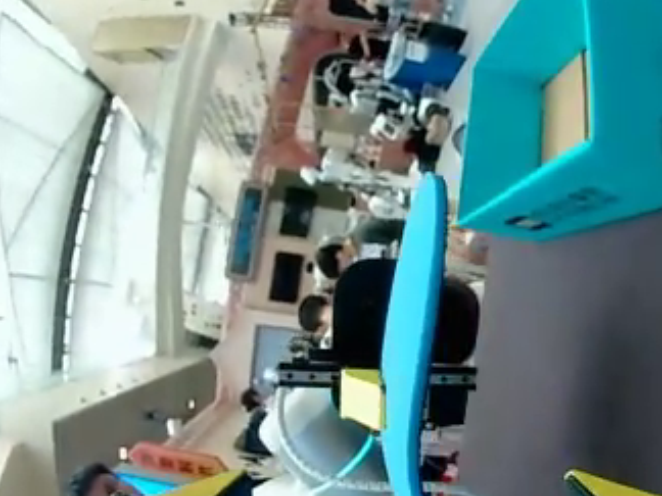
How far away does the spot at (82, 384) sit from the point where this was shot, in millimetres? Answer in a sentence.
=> The z-distance from the camera to the spot at (82, 384) is 5908 millimetres.
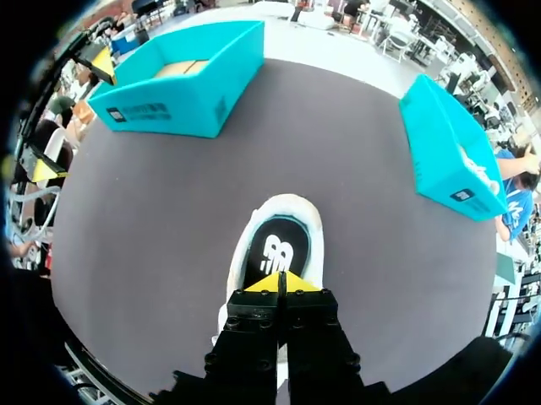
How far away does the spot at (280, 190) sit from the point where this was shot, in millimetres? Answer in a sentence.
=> The z-distance from the camera to the spot at (280, 190) is 272 millimetres.
